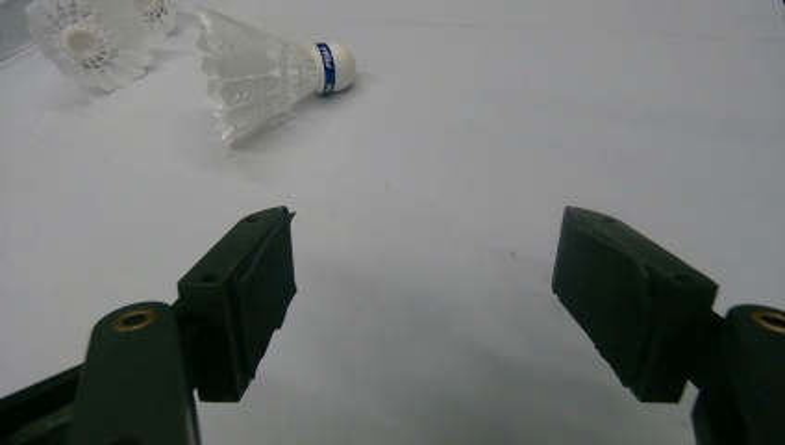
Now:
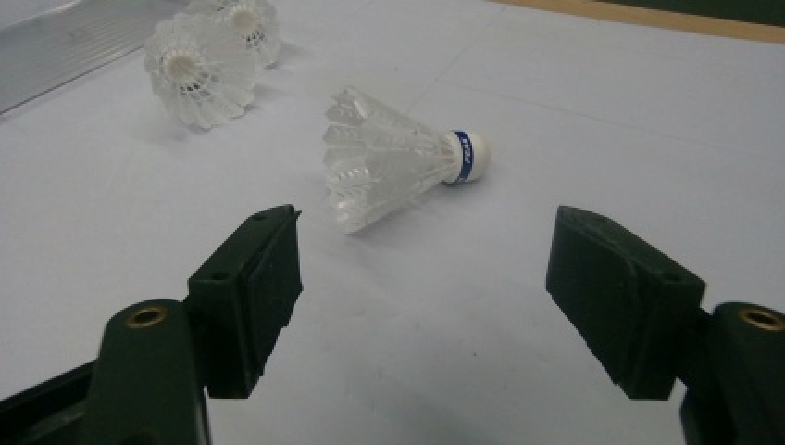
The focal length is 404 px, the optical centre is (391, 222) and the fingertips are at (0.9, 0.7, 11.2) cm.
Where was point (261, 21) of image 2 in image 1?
out of view
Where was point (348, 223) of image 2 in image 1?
[230, 138]
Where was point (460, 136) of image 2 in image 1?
[320, 46]
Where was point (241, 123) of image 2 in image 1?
[142, 82]
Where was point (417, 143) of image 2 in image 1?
[282, 58]
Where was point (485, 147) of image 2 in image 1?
[348, 54]
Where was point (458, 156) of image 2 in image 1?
[319, 63]
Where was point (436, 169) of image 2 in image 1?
[303, 79]
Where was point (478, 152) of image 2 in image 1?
[340, 59]
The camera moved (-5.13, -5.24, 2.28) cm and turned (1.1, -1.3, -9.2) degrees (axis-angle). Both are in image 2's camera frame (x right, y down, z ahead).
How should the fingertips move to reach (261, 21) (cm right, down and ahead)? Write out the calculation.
In image 1: out of view, so can't triangulate
Estimated depth ~ 29.5 cm
Right of the camera ~ -9.6 cm
Down from the camera ~ -14.8 cm
From the fingertips = (right, down, depth) - fingertips = (-9.6, -14.8, 29.5) - (0.9, 0.7, 11.2) = (-10.5, -15.5, 18.3) cm
Between the fingers? no
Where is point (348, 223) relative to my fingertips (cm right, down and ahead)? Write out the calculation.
In image 1: (230, 138)
Lens distortion: small
Corrected for the turn = (230, 138) rotated by (-1.1, 1.3, 9.2) degrees = (256, 123)
Shift in y = 123 - 223 = -100 px
Pixels from centre = 123 - 222 = -99 px
Depth = (focal length * move down - pixels from centre * move ahead) / shift = (404 * (-5.24) - (-99) * 2.28) / (-100) = (-2116.96 - (-225.72)) / (-100) = -1891.24 / (-100) = 18.9 cm
Right of the camera = (x - centre x) * depth / focal length = (348 - 391) * 18.9 / 404 = -2.0 cm
Down from the camera = (y - centre y) * depth / focal length = (223 - 222) * 18.9 / 404 = 0.0 cm
From the fingertips = (right, down, depth) - fingertips = (-2.0, 0.0, 18.9) - (0.9, 0.7, 11.2) = (-2.9, -0.7, 7.7) cm
Between the fingers? no
